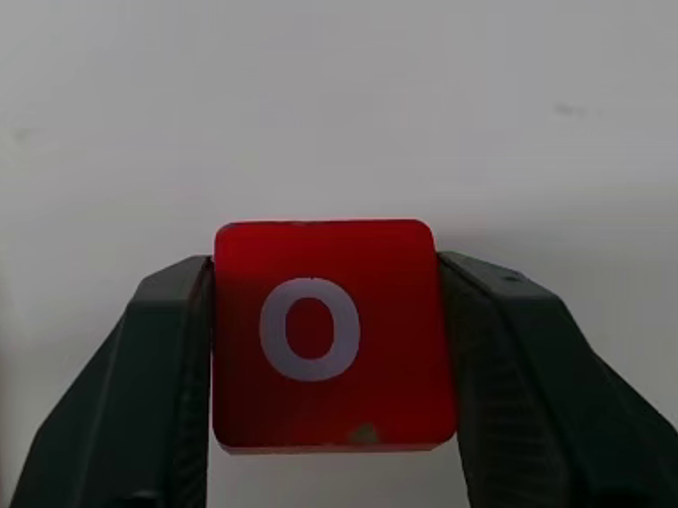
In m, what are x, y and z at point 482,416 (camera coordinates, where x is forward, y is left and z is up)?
(0.082, -0.016, -0.018)

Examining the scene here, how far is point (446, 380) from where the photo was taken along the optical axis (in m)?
0.094

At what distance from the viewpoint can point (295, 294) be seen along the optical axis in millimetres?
95

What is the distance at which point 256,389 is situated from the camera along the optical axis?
92 millimetres

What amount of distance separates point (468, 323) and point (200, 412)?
3.4cm

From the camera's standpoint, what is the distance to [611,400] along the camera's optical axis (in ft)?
0.226

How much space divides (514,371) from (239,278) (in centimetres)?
3.9

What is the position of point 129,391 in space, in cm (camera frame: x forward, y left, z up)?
(6.5, 2.0, -1.3)

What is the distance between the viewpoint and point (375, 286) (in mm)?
97

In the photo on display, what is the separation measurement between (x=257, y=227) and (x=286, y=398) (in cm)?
2.3

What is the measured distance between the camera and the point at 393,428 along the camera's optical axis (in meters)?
0.093

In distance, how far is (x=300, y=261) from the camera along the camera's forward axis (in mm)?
97

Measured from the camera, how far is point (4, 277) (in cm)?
12.4

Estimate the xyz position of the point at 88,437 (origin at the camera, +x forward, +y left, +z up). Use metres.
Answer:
(0.061, 0.022, -0.016)

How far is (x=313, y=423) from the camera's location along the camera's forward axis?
0.092 m

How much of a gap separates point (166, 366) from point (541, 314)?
0.130 ft

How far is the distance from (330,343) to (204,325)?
19 mm
